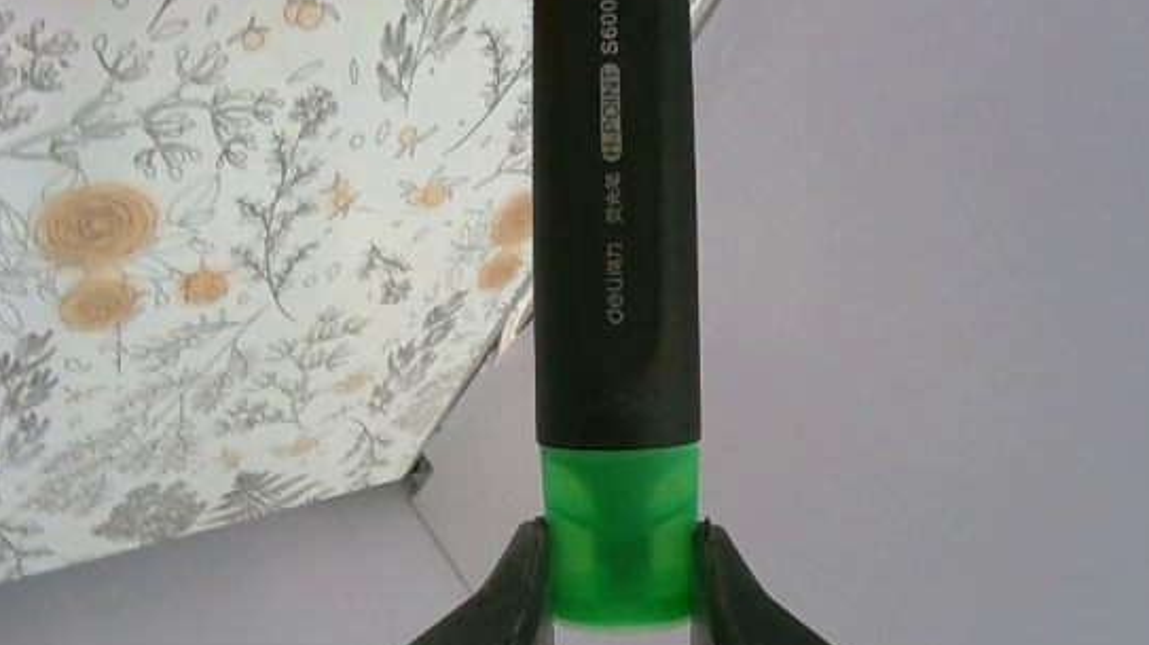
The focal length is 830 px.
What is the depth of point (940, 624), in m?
0.409
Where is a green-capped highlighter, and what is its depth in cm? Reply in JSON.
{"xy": [616, 199], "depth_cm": 12.5}
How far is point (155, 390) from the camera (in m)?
0.378
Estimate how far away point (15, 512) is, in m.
0.388
